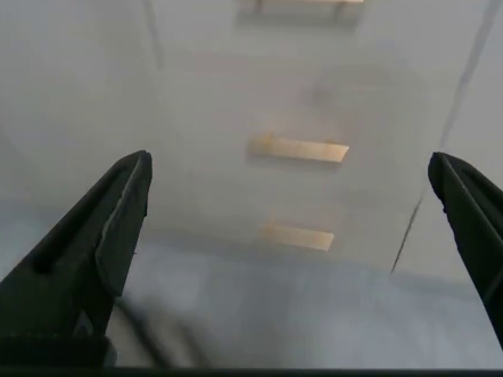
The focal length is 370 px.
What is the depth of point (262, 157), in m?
0.591
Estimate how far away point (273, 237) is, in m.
0.735
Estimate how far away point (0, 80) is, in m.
0.622
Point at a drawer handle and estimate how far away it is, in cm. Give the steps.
Pixel: (269, 145)
Edge pixels: (249, 143), (345, 153)
Size in pixels = √((345 - 249)² + (153 - 143)²) = 97 px
True size ≈ 14.6 cm
Distance from the camera = focal length × true size / size in pixels = 370 × 14.6 / 97 = 55.7 cm
